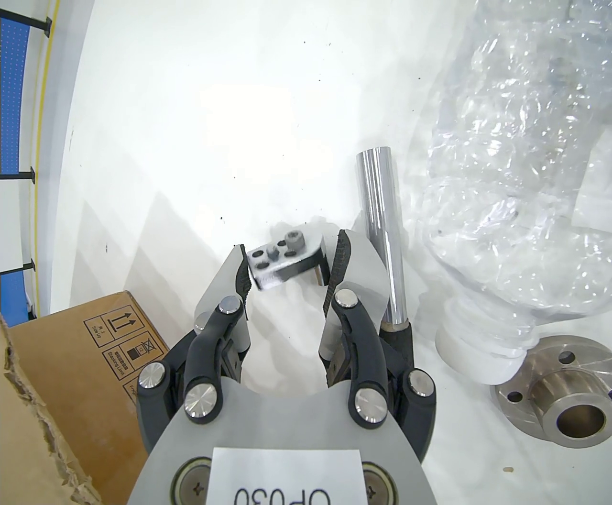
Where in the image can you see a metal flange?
(564, 406)

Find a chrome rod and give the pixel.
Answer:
(380,225)

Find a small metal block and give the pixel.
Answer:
[284,263]

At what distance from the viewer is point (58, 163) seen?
5.661ft

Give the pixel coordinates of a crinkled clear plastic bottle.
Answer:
[516,168]
